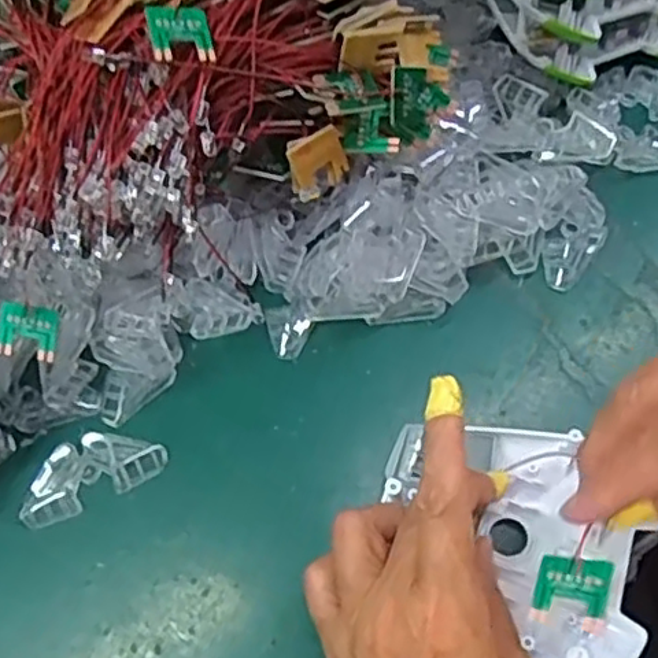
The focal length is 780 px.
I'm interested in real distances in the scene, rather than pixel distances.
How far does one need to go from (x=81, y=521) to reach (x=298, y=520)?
94mm

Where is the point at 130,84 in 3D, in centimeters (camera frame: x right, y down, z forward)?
(-8.2, -10.1, 32.1)

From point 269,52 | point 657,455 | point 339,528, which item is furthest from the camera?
point 269,52

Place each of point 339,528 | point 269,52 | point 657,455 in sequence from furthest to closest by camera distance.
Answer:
point 269,52, point 339,528, point 657,455

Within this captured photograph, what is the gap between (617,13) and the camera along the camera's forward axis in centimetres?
39.6

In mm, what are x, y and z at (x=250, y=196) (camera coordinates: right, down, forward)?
(-37, -63, 370)

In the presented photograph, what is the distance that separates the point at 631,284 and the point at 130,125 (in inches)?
9.51

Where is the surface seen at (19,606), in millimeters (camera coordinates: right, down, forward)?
(-130, 117, 323)

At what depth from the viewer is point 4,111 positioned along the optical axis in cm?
35.1

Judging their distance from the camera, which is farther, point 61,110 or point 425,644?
point 61,110

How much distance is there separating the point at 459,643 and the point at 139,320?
0.195 m

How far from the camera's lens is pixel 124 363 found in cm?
34.7

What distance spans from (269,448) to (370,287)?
87mm

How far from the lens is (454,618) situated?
252 millimetres

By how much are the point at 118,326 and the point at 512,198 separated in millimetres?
194

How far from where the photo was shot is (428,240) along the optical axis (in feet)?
1.201

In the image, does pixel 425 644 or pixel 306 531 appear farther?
pixel 306 531

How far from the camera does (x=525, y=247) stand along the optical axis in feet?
1.248

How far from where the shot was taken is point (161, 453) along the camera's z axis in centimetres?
34.8

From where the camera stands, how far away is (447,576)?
0.257m

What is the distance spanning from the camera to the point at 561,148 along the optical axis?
39.6 centimetres

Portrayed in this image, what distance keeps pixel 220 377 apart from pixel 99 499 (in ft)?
0.250
